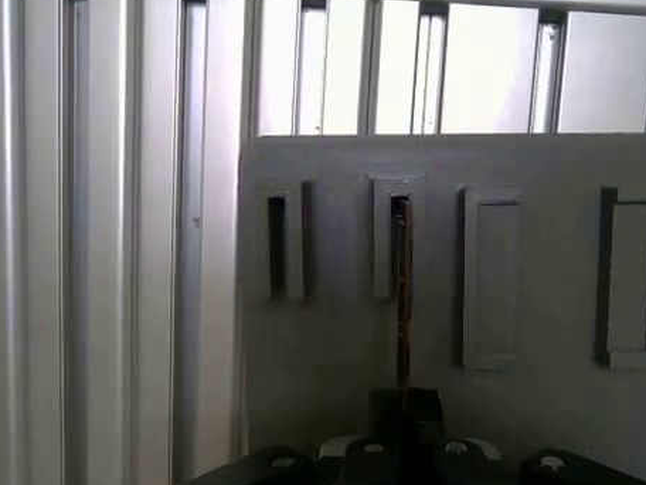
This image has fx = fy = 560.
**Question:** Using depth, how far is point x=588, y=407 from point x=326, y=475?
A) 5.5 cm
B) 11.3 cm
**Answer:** B)

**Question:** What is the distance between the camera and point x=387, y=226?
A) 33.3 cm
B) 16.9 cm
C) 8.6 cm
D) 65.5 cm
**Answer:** B)

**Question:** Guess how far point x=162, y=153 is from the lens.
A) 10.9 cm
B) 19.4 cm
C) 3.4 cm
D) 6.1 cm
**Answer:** B)

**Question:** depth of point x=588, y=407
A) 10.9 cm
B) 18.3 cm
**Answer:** B)

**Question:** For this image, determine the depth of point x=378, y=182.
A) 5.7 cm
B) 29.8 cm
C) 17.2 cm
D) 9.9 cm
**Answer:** C)

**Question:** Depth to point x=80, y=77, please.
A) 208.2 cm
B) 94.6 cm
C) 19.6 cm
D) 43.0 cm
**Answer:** C)

